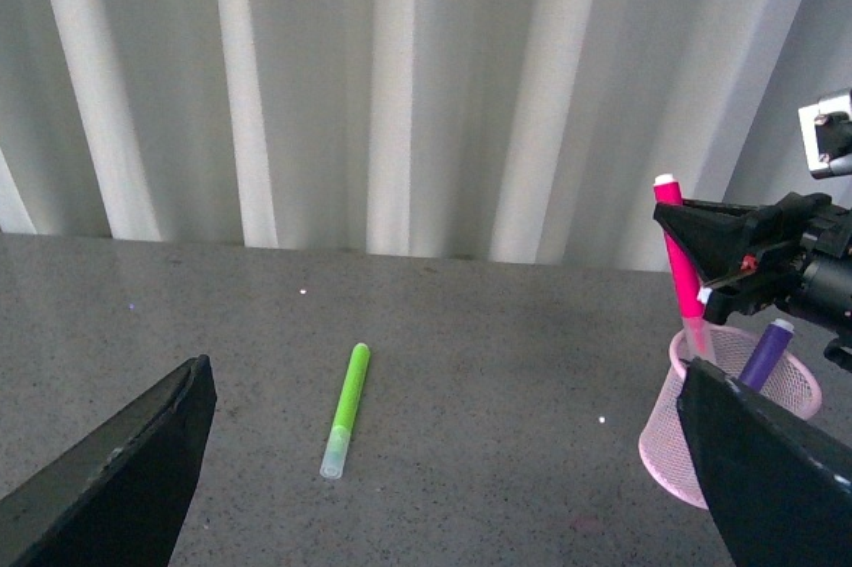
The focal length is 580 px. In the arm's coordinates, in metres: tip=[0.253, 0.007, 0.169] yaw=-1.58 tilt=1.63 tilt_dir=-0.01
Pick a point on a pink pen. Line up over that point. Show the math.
Pink pen: at (667, 187)
Going straight down, the gripper lands: below the image
Gap right in the image ≈ 0.150 m
Gap up in the image ≈ 0.225 m
Image right, in the arm's axes = (cos(yaw), sin(yaw)) = (cos(-1.58), sin(-1.58)) = (-0.009, -1.000)
Image up, in the arm's axes = (-sin(yaw), cos(yaw)) = (1.000, -0.009)
Move = gap right · image right + gap up · image up = 0.150 · (-0.009, -1.000) + 0.225 · (1.000, -0.009) = (0.224, -0.152) m
Target = tip + move = (0.253, 0.007) + (0.224, -0.152) = (0.477, -0.145) m
Length of the move = √(0.224² + (-0.152)²) = 0.271 m
Lined up to begin with (within 0.02 m)? 0.271 ≥ 0.02, so no
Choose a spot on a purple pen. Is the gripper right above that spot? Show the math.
Purple pen: at (780, 331)
Going straight down, the gripper lands: below the image
Gap right in the image ≈ 0.252 m
Gap up in the image ≈ 0.232 m
Image right, in the arm's axes = (cos(yaw), sin(yaw)) = (cos(-1.58), sin(-1.58)) = (-0.009, -1.000)
Image up, in the arm's axes = (-sin(yaw), cos(yaw)) = (1.000, -0.009)
Move = gap right · image right + gap up · image up = 0.252 · (-0.009, -1.000) + 0.232 · (1.000, -0.009) = (0.230, -0.254) m
Target = tip + move = (0.253, 0.007) + (0.230, -0.254) = (0.483, -0.247) m
Length of the move = √(0.230² + (-0.254)²) = 0.343 m
Lined up (within 0.02 m)? 0.343 ≥ 0.02, so no
